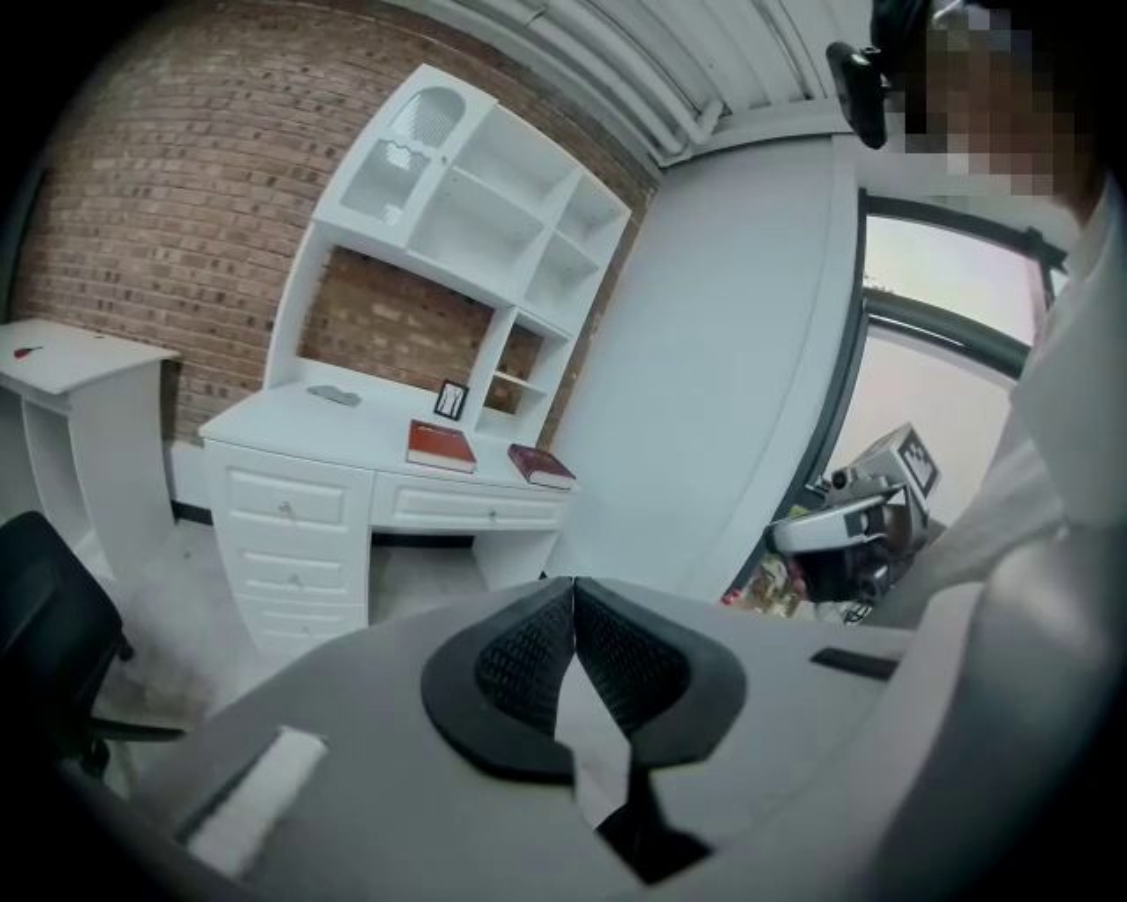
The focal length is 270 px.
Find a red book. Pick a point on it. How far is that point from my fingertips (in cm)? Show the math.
Where the fingertips would meet: at (588, 571), depth ≈ 11.0 cm
Red book: at (432, 446), depth ≈ 62.9 cm
Ahead = object depth − fingertip depth = 62.9 − 11.0 = 51.9 cm
Right of the fingertips ≈ -35.6 cm
Down from the fingertips ≈ -5.9 cm
Total distance = √(ahead² + right² + down²) = √(51.9² + (-35.6)² + (-5.9)²) = 63.2 cm
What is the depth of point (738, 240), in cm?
86.8
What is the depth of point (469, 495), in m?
0.66
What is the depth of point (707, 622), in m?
0.06
